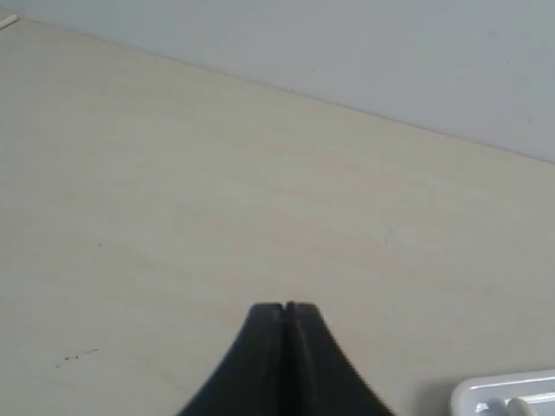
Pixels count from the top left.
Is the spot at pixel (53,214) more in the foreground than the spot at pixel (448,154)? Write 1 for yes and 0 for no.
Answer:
1
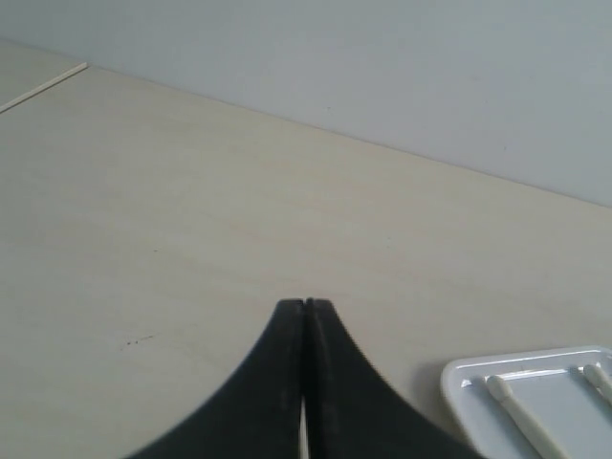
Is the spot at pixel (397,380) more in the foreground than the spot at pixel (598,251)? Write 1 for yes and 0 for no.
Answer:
1
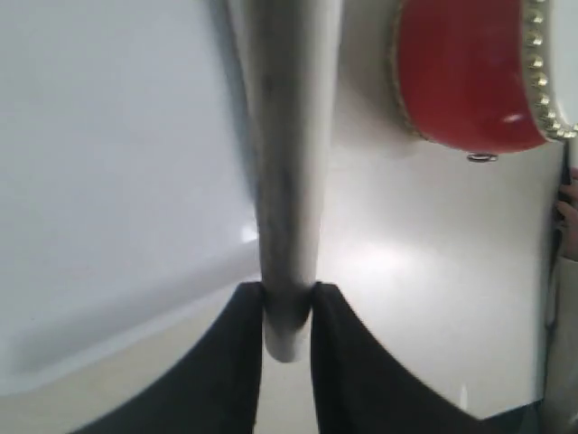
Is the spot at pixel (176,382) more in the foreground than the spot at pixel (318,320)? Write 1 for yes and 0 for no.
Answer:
1
